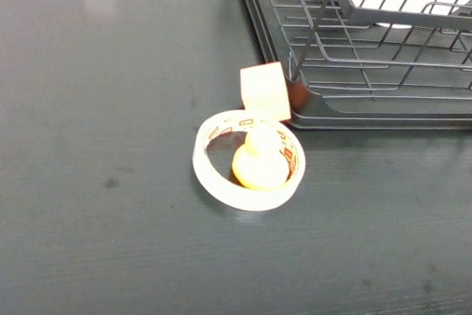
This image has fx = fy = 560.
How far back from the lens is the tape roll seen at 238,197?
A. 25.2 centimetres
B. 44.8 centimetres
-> B
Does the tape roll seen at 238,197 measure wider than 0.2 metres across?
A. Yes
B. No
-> B
